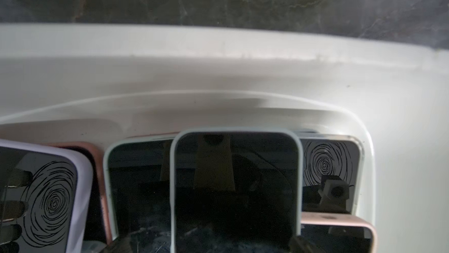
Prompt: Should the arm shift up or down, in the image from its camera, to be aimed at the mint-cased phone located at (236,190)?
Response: up

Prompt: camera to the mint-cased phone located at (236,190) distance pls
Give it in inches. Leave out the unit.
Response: 3.8

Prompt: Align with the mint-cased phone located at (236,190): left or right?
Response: right

